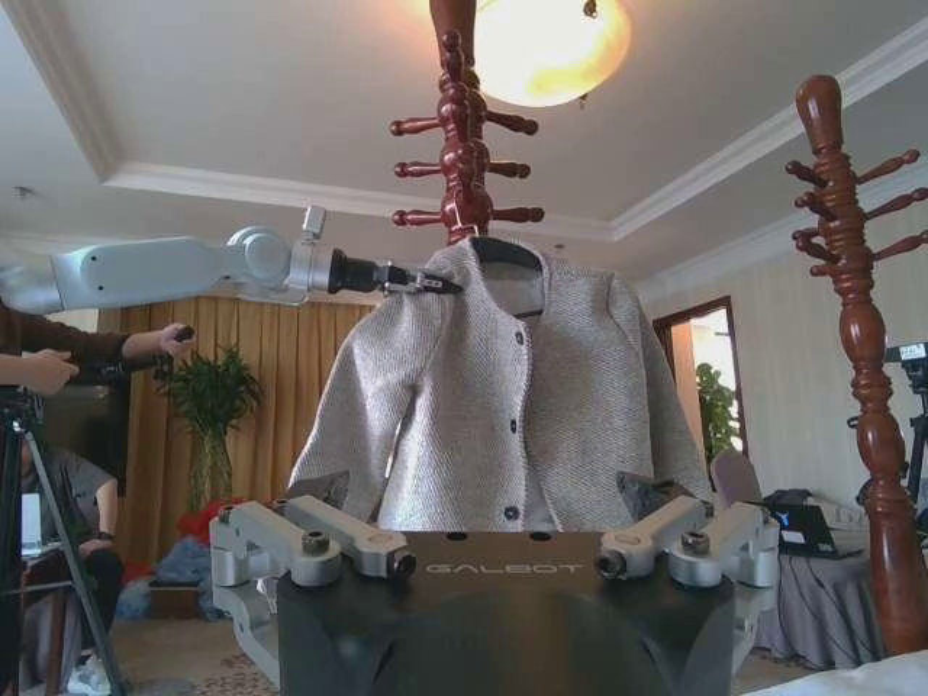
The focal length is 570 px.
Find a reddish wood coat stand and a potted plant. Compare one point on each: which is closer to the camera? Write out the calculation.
Reddish wood coat stand: pixel (901, 580), depth ≈ 112.6 cm
Potted plant: pixel (210, 392), depth ≈ 425.6 cm
Depths: 112.6 < 425.6
Closer: reddish wood coat stand
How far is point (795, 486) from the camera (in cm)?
401.9
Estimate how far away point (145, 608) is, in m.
3.468
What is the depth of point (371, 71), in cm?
253.9
